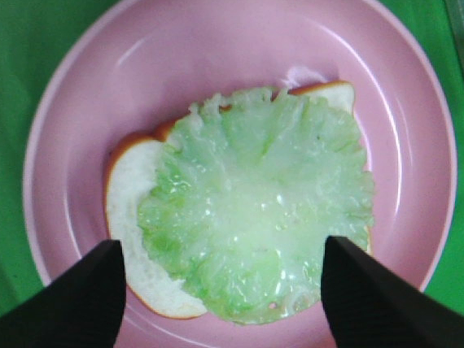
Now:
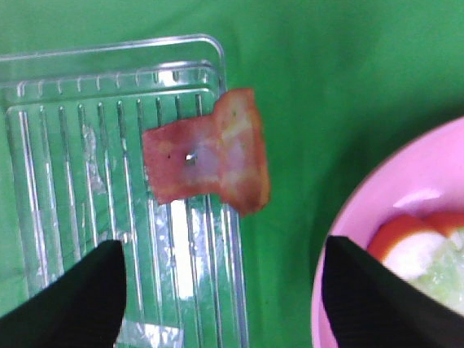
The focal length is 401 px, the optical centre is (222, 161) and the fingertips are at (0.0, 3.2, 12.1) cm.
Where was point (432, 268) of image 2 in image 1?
[159, 178]
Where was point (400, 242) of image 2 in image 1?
[118, 161]
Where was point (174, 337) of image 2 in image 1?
out of view
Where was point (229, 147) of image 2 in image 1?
out of view
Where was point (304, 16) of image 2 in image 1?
out of view
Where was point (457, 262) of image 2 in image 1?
[179, 163]
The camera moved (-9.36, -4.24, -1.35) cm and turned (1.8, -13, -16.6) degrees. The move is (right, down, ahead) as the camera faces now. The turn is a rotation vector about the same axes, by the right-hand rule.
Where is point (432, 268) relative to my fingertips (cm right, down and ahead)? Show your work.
Match in image 1: (159, 178)
Lens distortion: small
With the camera's turn undone = (159, 178) rotated by (-1.8, 13, 16.6) degrees = (245, 185)
Disparity in x = 245 - 432 = -187 px
Pixels from centre = 245 - 222 = 23 px
Depth = (focal length × move right - pixels from centre × move ahead) / disparity = (401 × (-9.36) - 23 × (-1.35)) / (-187) = (-3753.36 - (-31.05)) / (-187) = -3722.31 / (-187) = 19.9 cm
Right of the camera = (x - centre x) × depth / focal length = (432 - 222) × 19.9 / 401 = 10.4 cm
Down from the camera = (y - centre y) × depth / focal length = (268 - 161) × 19.9 / 401 = 5.3 cm
Offset = (right, down, depth) - fingertips = (10.4, 5.3, 19.9) - (0.0, 3.2, 12.1) = (10.4, 2.1, 7.8) cm
Would closing now pinch that exact spot? no
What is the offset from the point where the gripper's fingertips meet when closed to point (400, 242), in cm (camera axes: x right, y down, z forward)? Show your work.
Match in image 1: (118, 161)
Lens distortion: small
With the camera's turn undone = (118, 161) rotated by (-1.8, 13, 16.6) degrees = (212, 157)
Disparity in x = 212 - 400 = -188 px
Pixels from centre = 212 - 222 = -10 px
Depth = (focal length × move right - pixels from centre × move ahead) / disparity = (401 × (-9.36) - (-10) × (-1.35)) / (-188) = (-3753.36 - 13.5) / (-188) = -3766.86 / (-188) = 20.0 cm
Right of the camera = (x - centre x) × depth / focal length = (400 - 222) × 20.0 / 401 = 8.9 cm
Down from the camera = (y - centre y) × depth / focal length = (242 - 161) × 20.0 / 401 = 4.0 cm
Offset = (right, down, depth) - fingertips = (8.9, 4.0, 20.0) - (0.0, 3.2, 12.1) = (8.9, 0.8, 7.9) cm
Would closing now pinch that exact spot? no
